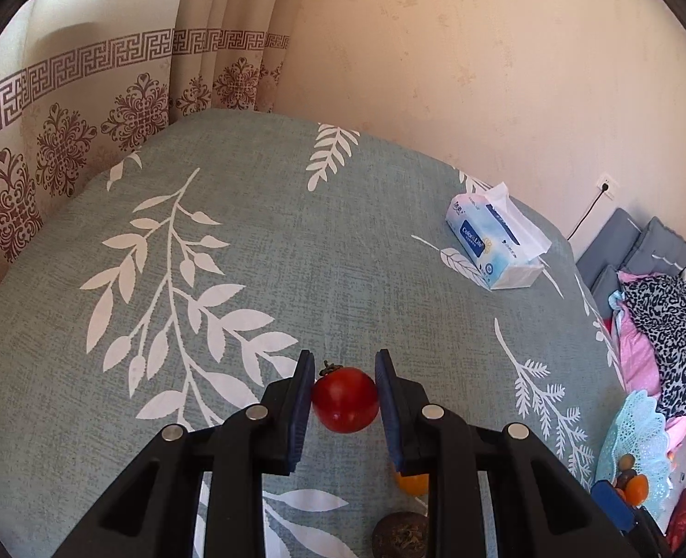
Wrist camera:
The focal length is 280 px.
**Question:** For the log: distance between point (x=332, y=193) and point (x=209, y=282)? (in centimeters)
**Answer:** 18.1 centimeters

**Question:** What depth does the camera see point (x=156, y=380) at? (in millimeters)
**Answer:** 148 millimeters

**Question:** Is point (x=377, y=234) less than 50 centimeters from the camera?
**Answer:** yes

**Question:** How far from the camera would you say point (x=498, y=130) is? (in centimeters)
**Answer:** 85.6 centimeters

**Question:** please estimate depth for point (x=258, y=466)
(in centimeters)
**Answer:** 6.1 centimeters

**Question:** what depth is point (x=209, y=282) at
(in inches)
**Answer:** 8.1 inches

